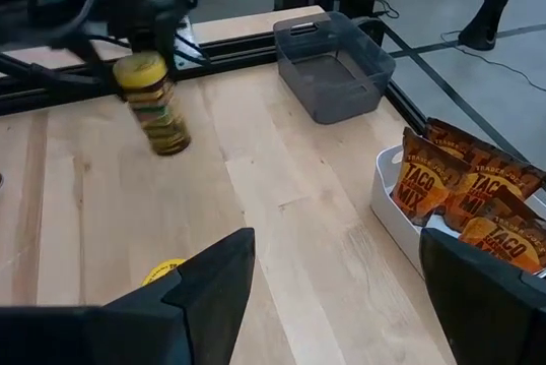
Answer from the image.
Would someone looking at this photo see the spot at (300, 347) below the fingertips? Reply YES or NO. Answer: YES.
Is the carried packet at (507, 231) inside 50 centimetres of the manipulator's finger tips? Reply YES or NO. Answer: YES.
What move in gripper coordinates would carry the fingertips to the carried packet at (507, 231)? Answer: 18.6 centimetres right, 9.9 centimetres down, 18.4 centimetres forward.
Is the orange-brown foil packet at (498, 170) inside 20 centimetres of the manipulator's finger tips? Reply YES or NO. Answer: NO.
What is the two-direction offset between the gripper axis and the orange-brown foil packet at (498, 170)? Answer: 19.3 centimetres right, 5.2 centimetres down.
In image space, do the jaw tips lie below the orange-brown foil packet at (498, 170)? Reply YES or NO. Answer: YES.
